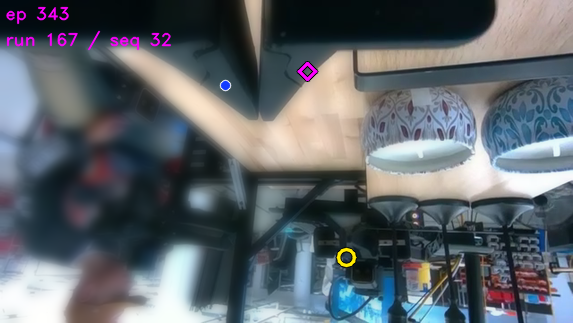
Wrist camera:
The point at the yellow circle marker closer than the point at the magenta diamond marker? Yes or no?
no

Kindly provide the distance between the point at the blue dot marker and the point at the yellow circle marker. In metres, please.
0.546 m

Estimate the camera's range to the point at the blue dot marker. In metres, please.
0.076 m

